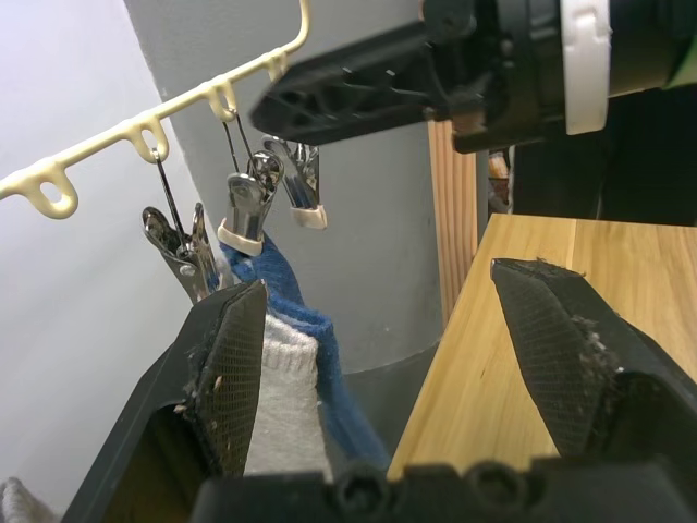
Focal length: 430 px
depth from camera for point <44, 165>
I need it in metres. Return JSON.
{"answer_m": 0.149}
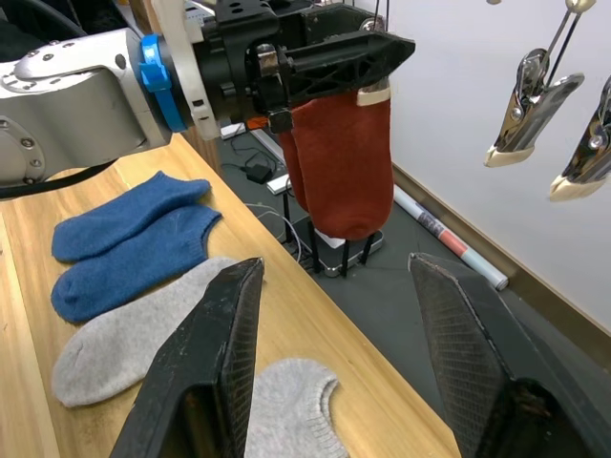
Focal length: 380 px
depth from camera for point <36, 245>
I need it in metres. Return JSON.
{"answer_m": 0.415}
